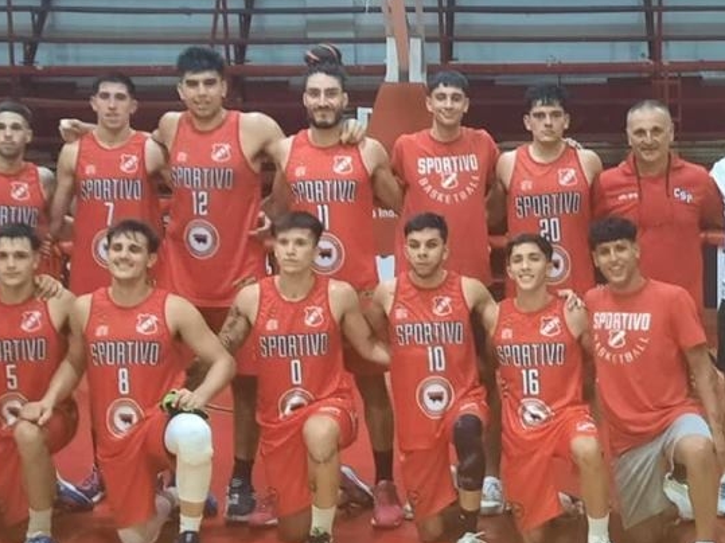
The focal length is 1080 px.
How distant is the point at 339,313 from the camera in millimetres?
4034

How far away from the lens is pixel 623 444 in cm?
386

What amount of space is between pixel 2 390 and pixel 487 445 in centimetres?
192

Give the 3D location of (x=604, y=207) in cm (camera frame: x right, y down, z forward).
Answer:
(95, -25, 427)

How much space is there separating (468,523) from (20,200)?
225 centimetres

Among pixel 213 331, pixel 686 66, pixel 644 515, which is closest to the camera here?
pixel 644 515

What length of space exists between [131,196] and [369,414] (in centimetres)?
133

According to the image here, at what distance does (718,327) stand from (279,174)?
74.3 inches

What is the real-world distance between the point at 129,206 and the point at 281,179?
25.3 inches

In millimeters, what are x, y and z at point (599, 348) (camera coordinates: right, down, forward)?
(841, 275, 3871)

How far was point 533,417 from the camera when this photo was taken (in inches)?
153

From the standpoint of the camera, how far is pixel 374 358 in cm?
403

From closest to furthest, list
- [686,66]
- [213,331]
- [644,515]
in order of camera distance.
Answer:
1. [644,515]
2. [213,331]
3. [686,66]

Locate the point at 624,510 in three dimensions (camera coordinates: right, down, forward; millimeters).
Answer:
(922, 840, 3829)

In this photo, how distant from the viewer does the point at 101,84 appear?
4.47 meters

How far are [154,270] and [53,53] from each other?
7.59 m

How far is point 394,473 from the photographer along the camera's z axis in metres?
4.94

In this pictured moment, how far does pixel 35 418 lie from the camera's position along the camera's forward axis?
383 cm

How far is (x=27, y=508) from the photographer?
4.06 m

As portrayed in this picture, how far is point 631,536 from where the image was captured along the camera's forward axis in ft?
12.8

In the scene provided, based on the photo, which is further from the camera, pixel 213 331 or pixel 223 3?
pixel 223 3

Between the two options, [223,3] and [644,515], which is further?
[223,3]
